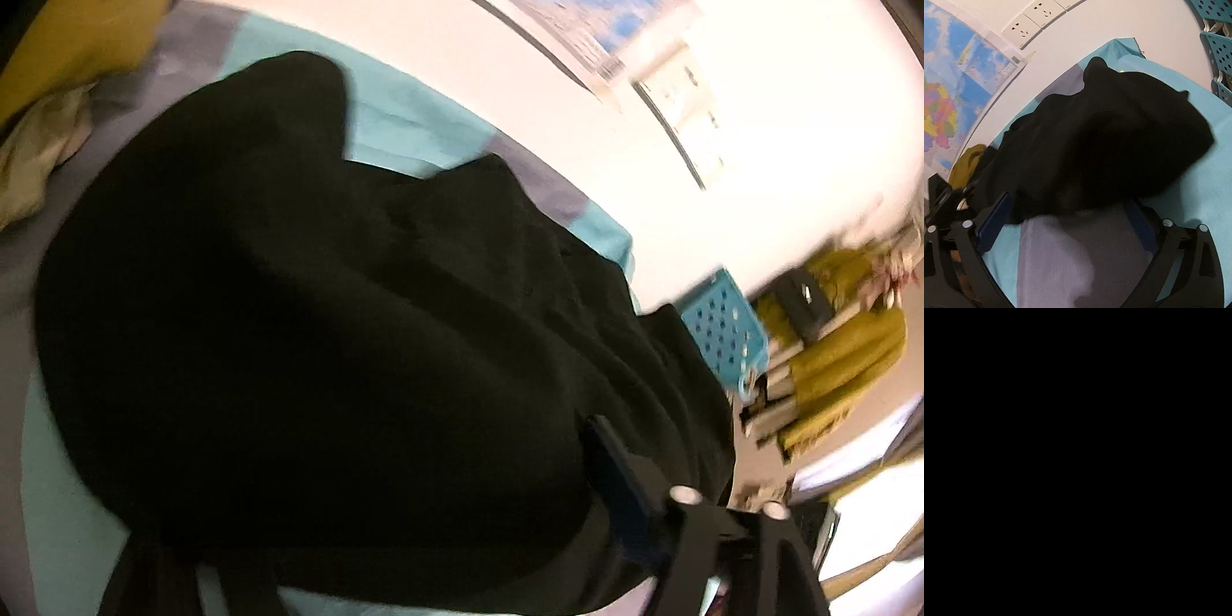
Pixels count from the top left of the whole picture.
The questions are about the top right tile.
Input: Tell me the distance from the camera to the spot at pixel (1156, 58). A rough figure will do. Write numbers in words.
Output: Thirty centimetres
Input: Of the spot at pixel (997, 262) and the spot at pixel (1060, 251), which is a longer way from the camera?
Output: The spot at pixel (997, 262)
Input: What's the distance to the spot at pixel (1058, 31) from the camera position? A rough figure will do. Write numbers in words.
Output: Twenty-six centimetres
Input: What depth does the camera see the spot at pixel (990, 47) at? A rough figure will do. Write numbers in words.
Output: Twenty-five centimetres
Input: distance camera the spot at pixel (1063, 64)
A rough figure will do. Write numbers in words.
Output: Thirty-two centimetres
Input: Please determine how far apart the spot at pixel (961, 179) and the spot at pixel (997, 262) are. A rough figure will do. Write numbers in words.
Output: Thirty-two centimetres
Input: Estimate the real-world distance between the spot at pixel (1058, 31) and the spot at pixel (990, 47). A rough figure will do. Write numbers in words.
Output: Eighteen centimetres
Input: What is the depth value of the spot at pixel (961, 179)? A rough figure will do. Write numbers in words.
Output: Thirty-five centimetres
